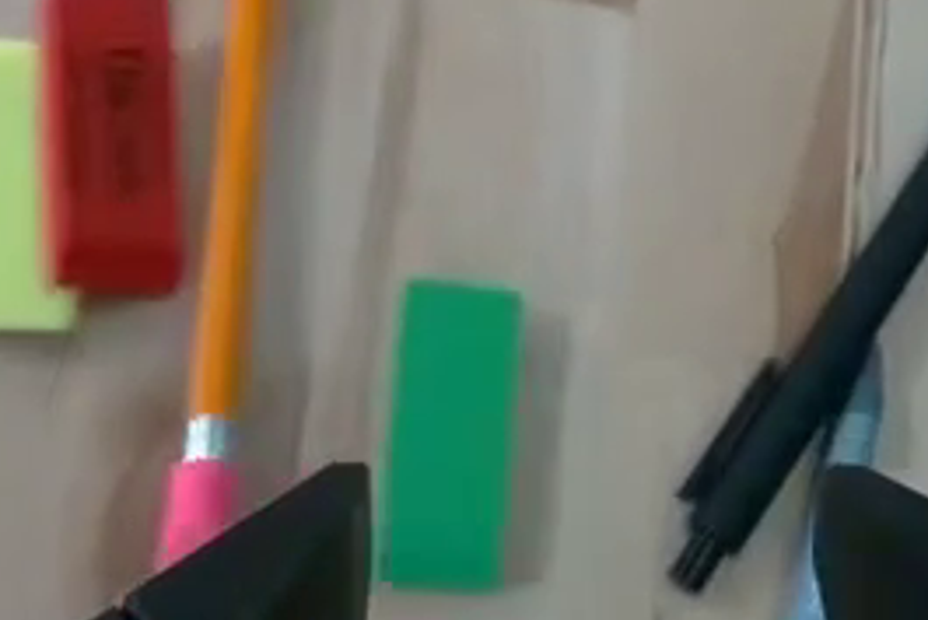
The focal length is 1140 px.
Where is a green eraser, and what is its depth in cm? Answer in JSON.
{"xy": [449, 429], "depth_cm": 18.4}
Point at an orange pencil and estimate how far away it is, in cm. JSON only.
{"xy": [243, 71], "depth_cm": 18.9}
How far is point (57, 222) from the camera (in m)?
0.170
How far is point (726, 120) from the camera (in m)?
0.213
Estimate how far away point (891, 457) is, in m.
0.204
